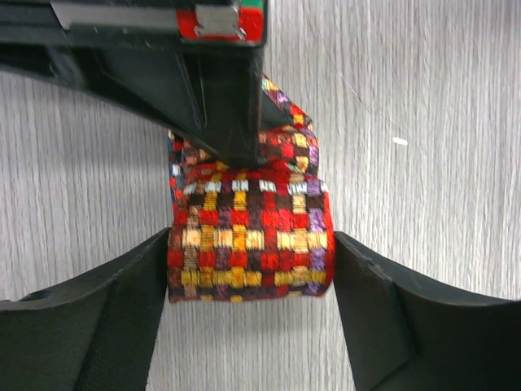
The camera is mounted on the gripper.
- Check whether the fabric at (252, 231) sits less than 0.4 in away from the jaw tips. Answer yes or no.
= no
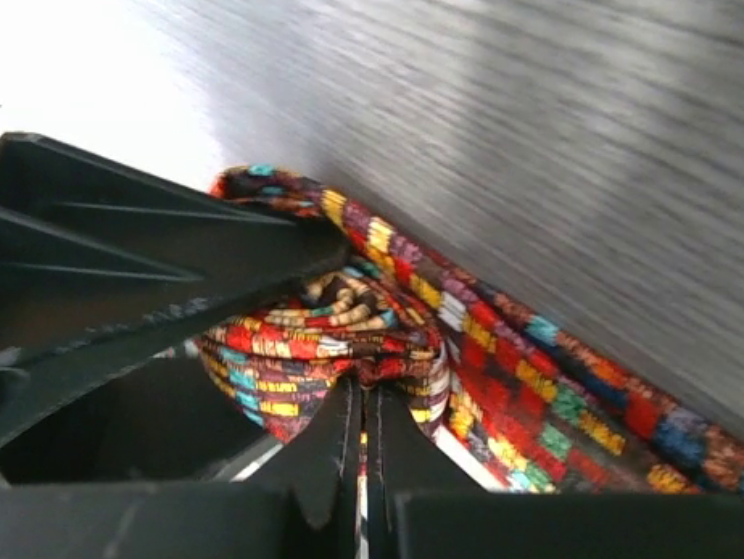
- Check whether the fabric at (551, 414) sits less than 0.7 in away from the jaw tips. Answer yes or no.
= no
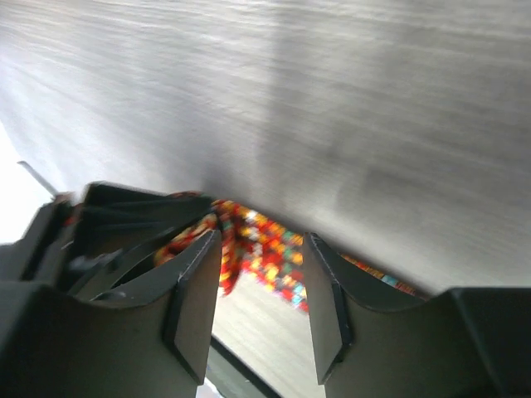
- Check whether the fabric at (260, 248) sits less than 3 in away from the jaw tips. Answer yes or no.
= yes
